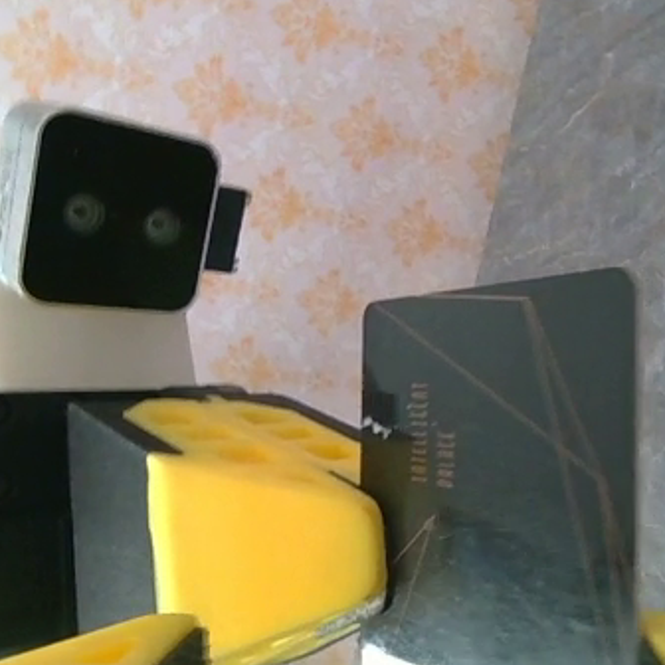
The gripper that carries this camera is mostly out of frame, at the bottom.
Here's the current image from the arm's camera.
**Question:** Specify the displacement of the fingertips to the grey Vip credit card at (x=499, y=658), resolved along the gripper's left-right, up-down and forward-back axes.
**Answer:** Right by 12 mm; down by 7 mm; forward by 5 mm.

